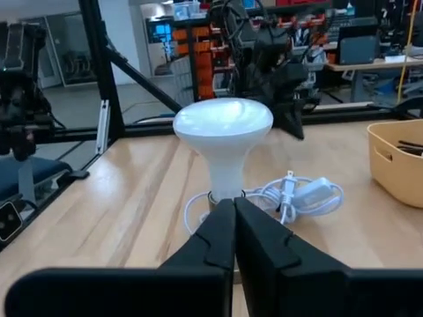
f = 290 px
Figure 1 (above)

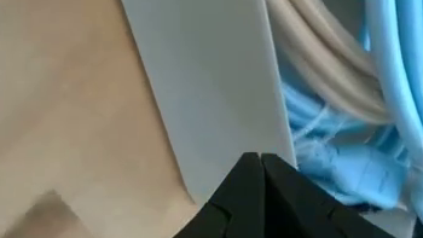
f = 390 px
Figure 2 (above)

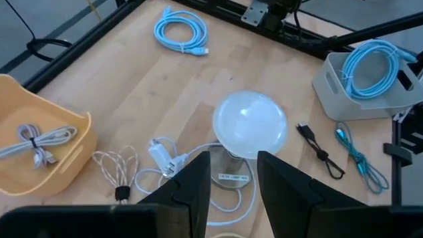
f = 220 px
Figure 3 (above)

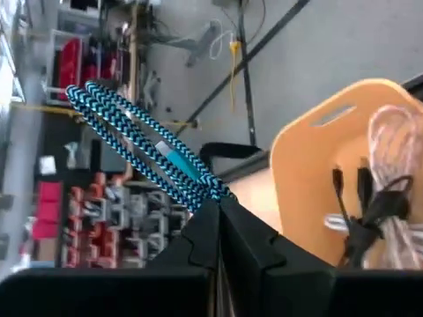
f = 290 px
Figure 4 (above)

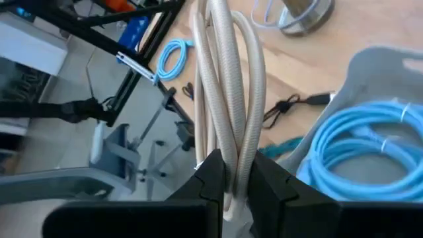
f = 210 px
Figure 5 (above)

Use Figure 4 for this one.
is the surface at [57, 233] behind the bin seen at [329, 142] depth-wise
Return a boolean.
true
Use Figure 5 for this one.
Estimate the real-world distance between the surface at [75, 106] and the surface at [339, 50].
about 78.6 cm
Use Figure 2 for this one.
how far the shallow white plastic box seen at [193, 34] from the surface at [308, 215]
about 7.2 cm
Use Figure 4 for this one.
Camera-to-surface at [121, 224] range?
about 190.5 cm
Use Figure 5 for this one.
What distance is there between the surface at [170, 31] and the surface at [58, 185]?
about 117.1 cm
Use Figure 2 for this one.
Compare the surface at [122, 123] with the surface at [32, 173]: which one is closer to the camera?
the surface at [32, 173]
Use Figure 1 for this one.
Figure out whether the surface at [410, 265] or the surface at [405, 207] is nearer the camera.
the surface at [410, 265]
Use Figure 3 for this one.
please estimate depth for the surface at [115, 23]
about 56.1 cm
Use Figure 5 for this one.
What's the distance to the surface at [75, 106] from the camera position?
about 73.5 cm
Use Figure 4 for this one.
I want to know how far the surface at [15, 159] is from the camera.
about 398.2 cm
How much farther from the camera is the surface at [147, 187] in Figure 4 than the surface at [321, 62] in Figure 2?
197.8 cm
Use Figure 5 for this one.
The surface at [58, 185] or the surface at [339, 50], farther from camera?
the surface at [58, 185]
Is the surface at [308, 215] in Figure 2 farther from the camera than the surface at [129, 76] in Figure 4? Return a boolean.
false
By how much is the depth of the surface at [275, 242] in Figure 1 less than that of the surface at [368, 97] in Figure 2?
5.9 cm
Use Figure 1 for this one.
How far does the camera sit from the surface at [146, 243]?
about 27.8 cm
